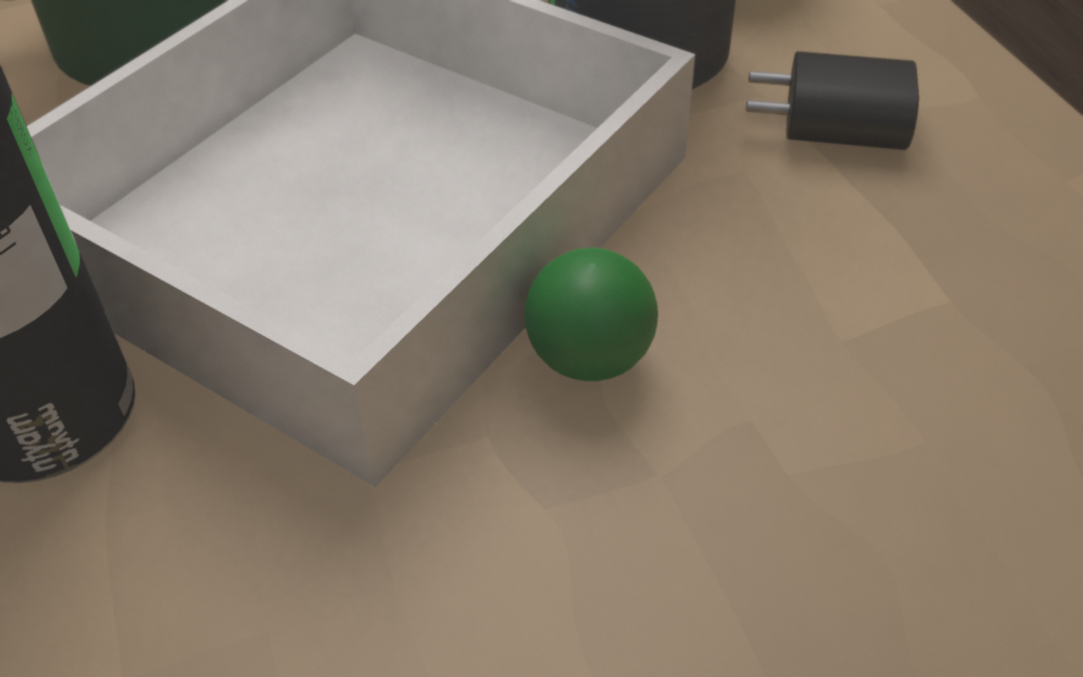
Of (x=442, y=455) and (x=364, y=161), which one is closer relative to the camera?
(x=442, y=455)

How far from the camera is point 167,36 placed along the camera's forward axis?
443mm

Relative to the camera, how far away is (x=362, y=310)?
0.367 metres

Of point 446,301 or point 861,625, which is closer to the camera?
point 861,625

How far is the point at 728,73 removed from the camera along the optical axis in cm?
45.9

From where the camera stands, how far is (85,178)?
390 mm

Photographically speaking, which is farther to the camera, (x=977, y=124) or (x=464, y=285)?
(x=977, y=124)

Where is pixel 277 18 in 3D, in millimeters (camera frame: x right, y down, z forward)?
(-101, -122, 436)

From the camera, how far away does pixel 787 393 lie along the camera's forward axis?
0.344 meters

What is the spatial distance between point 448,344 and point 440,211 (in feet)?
0.289

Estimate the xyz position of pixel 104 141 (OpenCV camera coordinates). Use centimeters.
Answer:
(-14.9, -6.7, 39.0)

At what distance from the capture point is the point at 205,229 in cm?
39.5

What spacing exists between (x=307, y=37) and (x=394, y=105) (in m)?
0.048

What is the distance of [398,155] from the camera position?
42.2cm

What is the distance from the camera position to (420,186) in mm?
409

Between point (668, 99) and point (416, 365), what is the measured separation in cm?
13.8

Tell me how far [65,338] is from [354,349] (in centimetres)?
8.7
